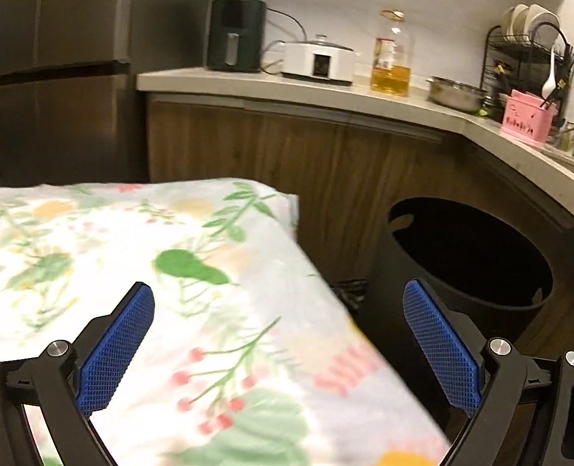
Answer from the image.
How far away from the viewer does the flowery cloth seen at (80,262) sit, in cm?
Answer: 28.2 cm
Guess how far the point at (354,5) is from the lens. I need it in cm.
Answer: 103.6 cm
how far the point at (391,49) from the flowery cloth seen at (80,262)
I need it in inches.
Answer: 44.8 in
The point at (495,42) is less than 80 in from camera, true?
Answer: Yes
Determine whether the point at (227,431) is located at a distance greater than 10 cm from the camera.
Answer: Yes
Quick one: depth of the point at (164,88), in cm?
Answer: 77.9 cm
